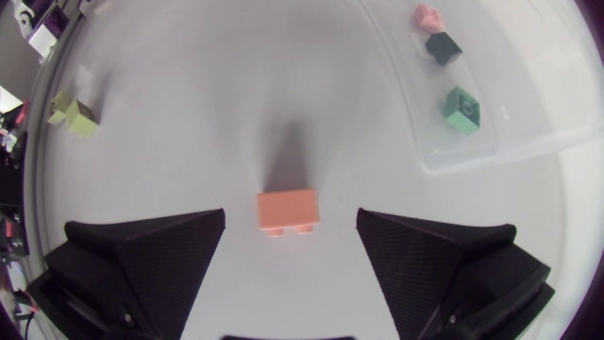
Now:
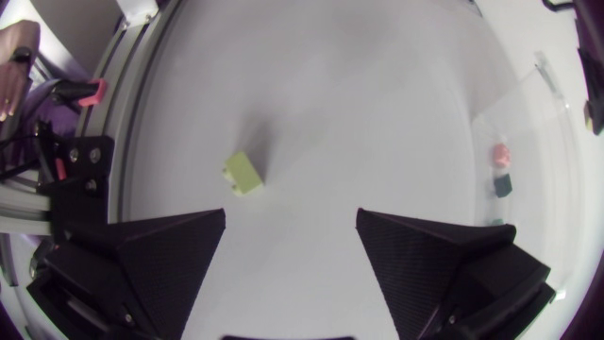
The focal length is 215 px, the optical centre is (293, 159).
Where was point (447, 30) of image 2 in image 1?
out of view
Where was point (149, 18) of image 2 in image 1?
[52, 47]
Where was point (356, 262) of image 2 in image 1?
[173, 179]
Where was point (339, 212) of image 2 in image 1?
[150, 124]
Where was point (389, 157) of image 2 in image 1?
[210, 51]
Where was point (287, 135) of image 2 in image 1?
[117, 78]
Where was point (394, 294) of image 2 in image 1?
on the gripper
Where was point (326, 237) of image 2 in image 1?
[139, 154]
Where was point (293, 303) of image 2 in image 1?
hidden
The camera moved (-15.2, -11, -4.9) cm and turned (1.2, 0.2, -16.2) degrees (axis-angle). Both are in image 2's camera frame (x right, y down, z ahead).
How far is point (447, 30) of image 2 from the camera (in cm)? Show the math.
Match in image 1: out of view, so can't triangulate
Depth by eye ≈ 31.4 cm
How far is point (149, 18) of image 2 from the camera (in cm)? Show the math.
Match in image 1: (52, 47)
Lens distortion: too large to triangulate
Depth by eye ≈ 18.4 cm
